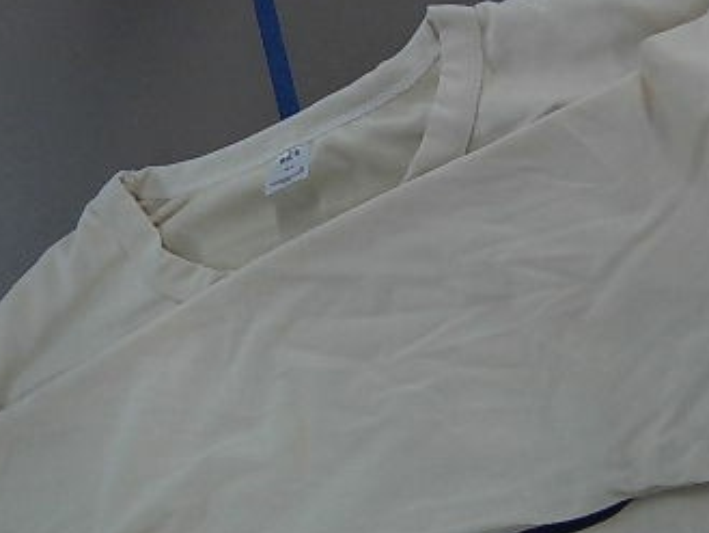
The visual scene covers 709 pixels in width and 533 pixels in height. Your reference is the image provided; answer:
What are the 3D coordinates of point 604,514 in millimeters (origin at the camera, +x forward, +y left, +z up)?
(342, -85, -84)

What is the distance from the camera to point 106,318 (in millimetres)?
461

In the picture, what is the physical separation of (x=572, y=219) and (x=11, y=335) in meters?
0.267

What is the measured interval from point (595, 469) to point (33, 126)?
1.074 feet

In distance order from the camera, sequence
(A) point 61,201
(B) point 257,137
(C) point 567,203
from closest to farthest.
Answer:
(C) point 567,203, (B) point 257,137, (A) point 61,201

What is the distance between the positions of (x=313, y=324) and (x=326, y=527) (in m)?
0.078

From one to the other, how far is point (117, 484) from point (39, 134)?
182mm

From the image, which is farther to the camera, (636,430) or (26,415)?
(26,415)

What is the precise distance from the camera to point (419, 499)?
14.51 inches

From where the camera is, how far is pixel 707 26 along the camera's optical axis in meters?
0.330

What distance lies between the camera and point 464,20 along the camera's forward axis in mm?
398

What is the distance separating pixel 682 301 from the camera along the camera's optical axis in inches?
13.33

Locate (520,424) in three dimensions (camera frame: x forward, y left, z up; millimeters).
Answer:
(357, -59, -56)

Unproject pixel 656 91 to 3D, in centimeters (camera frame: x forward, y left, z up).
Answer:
(35.4, -11.0, 6.4)

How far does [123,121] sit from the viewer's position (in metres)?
0.482

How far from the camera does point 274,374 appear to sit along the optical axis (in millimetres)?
411

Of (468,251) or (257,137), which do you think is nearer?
(468,251)

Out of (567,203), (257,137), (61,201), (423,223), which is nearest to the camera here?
(567,203)

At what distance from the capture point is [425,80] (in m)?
0.406

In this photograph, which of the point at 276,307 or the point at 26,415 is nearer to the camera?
the point at 276,307

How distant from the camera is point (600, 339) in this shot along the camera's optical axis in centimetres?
35.0

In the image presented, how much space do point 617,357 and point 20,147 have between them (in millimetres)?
321

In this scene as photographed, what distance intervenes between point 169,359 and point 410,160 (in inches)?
5.32
